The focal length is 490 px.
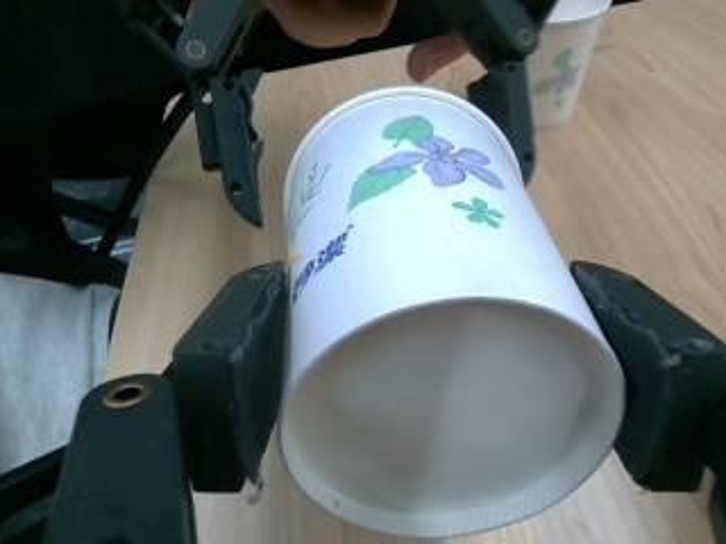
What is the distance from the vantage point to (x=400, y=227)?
7.8 cm

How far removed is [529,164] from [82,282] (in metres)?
0.350

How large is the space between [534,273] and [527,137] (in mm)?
98

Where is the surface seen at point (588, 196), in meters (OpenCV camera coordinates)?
(0.140, -0.047, 0.298)

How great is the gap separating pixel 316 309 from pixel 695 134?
351 mm

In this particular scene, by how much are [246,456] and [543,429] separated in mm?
47

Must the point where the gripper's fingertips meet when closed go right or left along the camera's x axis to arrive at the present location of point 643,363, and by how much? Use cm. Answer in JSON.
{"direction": "right", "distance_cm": 2.6}

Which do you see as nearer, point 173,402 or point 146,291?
point 173,402

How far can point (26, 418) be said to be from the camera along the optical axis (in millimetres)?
262

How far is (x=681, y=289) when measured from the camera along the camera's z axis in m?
0.244

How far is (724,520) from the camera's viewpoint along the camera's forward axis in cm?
6.2

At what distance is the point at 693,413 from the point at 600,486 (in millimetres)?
149

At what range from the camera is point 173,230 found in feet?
1.107

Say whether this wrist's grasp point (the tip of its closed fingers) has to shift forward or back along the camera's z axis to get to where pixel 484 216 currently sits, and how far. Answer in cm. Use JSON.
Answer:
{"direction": "back", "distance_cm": 3.2}

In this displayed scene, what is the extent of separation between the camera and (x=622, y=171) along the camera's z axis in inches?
12.13

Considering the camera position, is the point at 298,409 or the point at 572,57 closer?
the point at 298,409

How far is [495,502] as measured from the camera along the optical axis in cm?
8.6

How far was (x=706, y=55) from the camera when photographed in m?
0.383

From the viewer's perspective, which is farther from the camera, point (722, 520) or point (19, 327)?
point (19, 327)

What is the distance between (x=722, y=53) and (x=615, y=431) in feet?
1.461

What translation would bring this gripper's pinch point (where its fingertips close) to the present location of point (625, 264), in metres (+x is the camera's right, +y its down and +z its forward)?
(0.128, -0.011, 0.148)

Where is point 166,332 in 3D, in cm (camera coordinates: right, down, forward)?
(-10.8, 3.3, 27.9)

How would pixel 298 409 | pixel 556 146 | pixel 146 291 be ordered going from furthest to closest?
pixel 556 146 > pixel 146 291 > pixel 298 409

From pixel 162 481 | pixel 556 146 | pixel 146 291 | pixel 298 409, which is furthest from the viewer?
pixel 556 146

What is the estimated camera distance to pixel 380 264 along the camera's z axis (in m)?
0.073

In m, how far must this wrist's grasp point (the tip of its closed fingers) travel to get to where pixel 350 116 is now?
0.047

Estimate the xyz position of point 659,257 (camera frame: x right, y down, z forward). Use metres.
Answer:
(0.161, -0.008, 0.259)
